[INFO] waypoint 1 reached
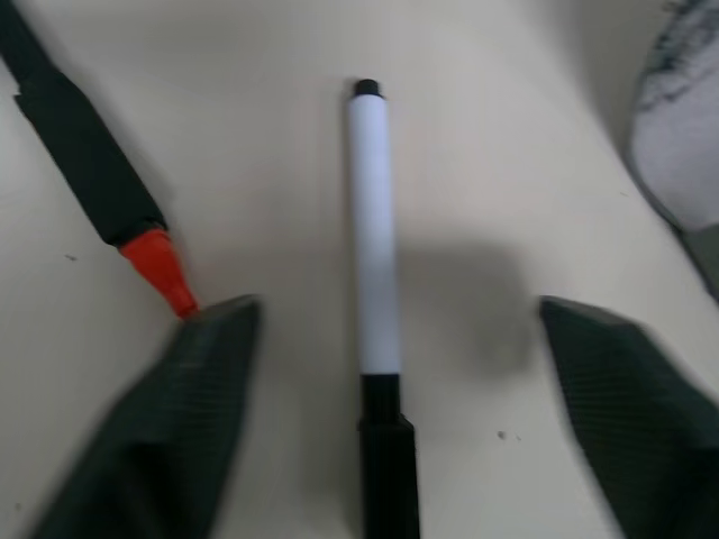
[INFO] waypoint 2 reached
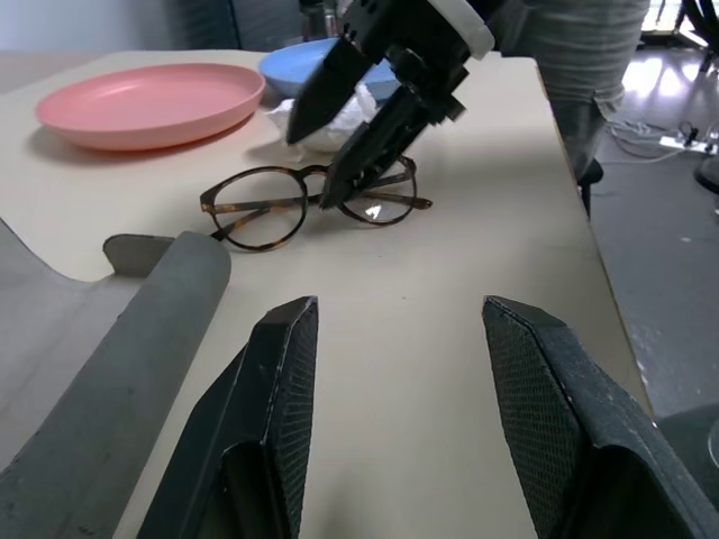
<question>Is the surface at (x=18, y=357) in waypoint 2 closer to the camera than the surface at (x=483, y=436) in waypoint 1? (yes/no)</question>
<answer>No</answer>
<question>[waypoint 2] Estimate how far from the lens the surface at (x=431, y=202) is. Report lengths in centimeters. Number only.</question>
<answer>25.8</answer>
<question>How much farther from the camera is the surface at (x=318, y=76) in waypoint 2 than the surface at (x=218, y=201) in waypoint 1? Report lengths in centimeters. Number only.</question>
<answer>10.7</answer>
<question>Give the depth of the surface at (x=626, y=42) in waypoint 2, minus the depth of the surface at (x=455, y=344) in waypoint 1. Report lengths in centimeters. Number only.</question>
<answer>66.9</answer>
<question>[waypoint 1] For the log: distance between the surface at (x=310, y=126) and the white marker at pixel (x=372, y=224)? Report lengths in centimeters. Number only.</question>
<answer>3.0</answer>
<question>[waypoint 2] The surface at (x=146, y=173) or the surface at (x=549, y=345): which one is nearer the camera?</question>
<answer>surface at (x=549, y=345)</answer>
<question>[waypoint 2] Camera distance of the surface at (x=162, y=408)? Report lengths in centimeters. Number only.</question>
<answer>14.7</answer>
